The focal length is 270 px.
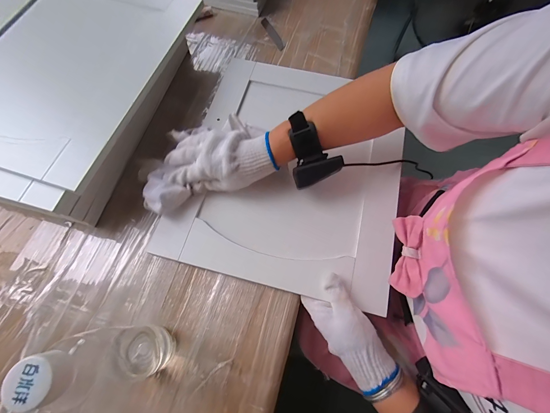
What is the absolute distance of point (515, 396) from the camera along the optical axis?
7.32 inches

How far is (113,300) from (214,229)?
0.164m

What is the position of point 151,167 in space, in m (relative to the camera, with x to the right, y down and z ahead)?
(-0.190, -0.061, 0.410)

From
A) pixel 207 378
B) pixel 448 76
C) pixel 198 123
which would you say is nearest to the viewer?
pixel 448 76

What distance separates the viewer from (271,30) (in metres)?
0.565

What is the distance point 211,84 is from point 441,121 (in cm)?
41.5

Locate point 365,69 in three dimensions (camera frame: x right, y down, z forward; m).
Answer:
(0.565, -0.858, 1.668)

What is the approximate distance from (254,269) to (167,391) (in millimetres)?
178

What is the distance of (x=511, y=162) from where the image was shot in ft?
0.719

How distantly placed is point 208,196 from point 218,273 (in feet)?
0.378

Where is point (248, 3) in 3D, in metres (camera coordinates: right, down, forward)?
(-0.056, -0.426, 0.561)

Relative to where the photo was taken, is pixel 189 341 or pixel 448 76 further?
pixel 189 341

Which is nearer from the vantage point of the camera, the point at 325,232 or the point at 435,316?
the point at 435,316

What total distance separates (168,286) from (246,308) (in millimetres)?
113

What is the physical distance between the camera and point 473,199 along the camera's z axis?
0.736ft

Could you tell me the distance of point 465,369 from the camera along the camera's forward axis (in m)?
0.220

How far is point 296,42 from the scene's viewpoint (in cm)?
53.4

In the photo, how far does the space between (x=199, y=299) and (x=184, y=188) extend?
158 millimetres

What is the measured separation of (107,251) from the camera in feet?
1.285

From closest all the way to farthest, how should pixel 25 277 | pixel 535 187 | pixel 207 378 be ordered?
pixel 535 187 → pixel 207 378 → pixel 25 277

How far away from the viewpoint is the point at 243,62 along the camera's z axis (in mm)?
509

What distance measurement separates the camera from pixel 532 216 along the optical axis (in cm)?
19.2

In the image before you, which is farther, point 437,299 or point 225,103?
point 225,103
